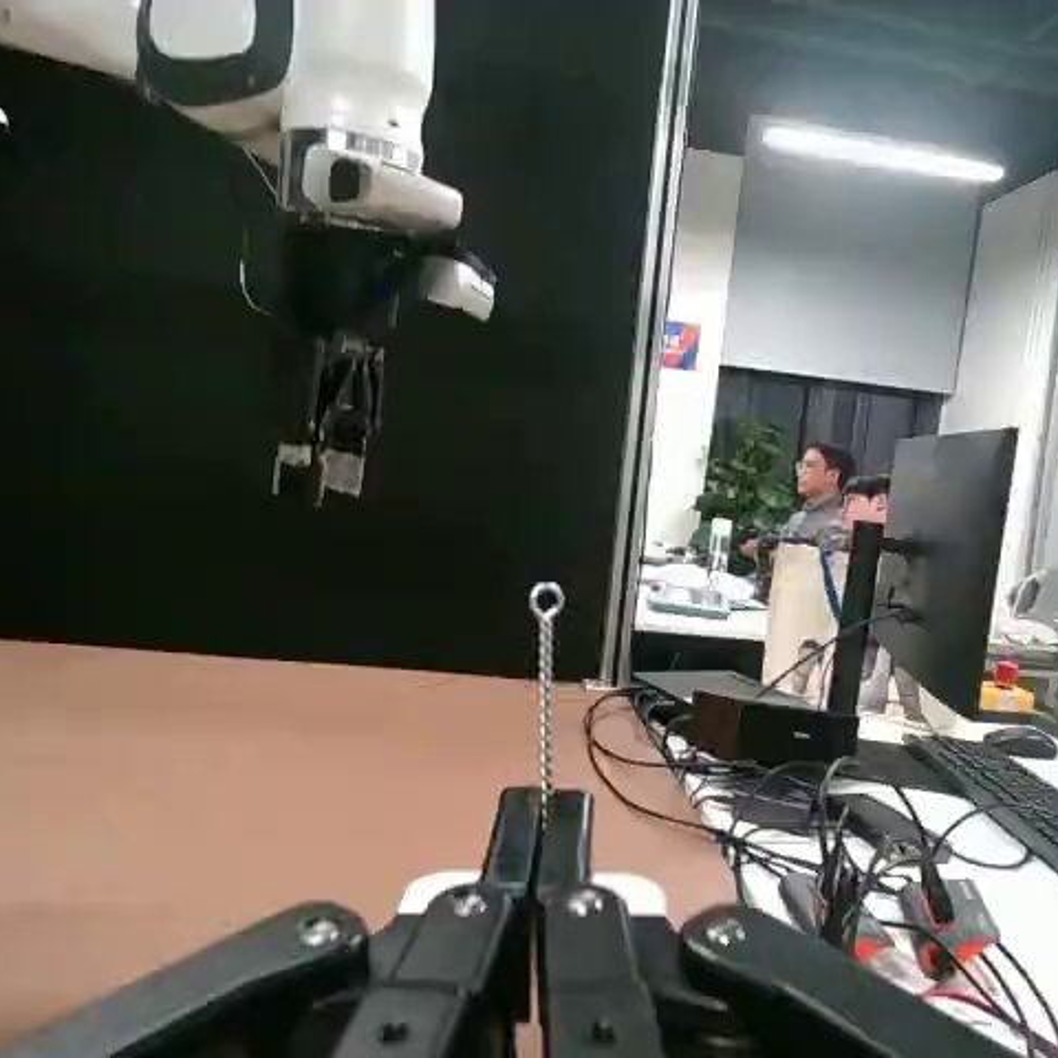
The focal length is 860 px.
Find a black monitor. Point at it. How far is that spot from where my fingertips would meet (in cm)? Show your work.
Where the fingertips would meet: at (551, 831), depth ~ 15.6 cm
Black monitor: at (951, 483), depth ~ 105.6 cm
Forward = object depth - fingertip depth = 105.6 - 15.6 = 90.0 cm
Right of the fingertips ~ 44.6 cm
Down from the fingertips ~ -11.5 cm
Total distance = sqrt(forward**2 + right**2 + down**2) = sqrt(90.0**2 + 44.6**2 + (-11.5)**2) = 101.1 cm
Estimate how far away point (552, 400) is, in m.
1.328
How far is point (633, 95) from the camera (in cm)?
127.7
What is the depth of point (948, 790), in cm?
108.5
